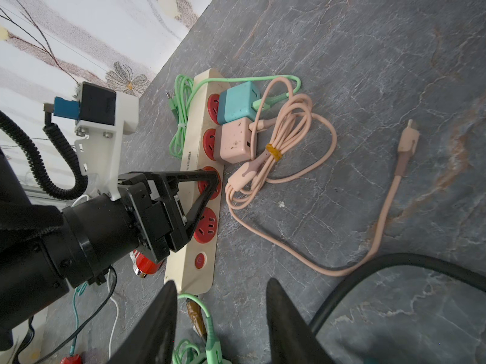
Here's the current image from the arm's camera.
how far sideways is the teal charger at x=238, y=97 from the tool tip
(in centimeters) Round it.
About 2 centimeters to the right.
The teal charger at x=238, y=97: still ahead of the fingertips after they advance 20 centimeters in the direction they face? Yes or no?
no
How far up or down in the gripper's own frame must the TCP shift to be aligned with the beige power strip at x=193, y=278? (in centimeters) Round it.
You'd move 9 centimeters down.
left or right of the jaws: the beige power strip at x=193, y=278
Left, as far as I can tell.
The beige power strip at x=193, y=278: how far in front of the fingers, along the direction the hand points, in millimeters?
81 millimeters along the approach axis.
